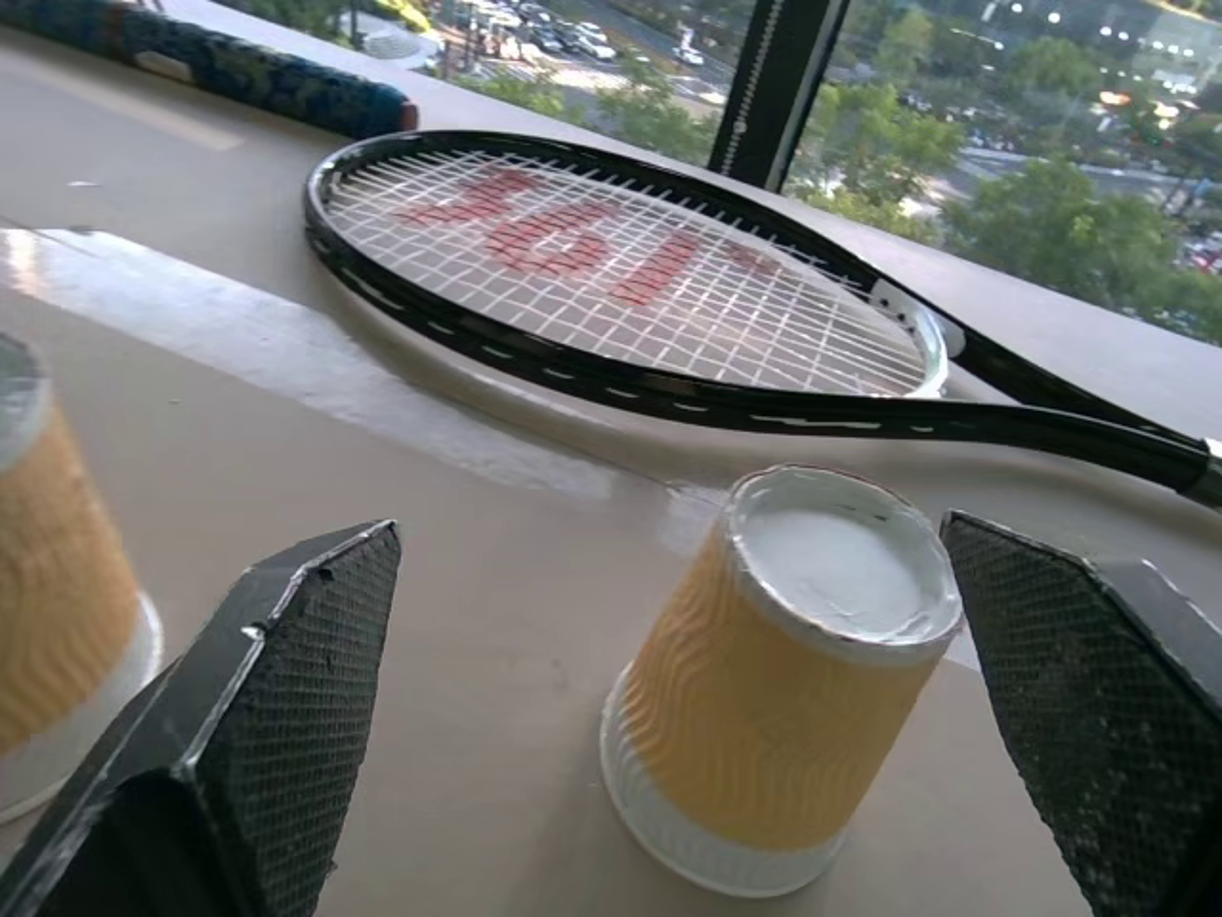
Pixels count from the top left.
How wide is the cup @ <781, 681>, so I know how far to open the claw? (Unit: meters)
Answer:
0.045 m
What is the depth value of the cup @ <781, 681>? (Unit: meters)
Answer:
0.118 m
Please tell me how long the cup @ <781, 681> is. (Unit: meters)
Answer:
0.080 m
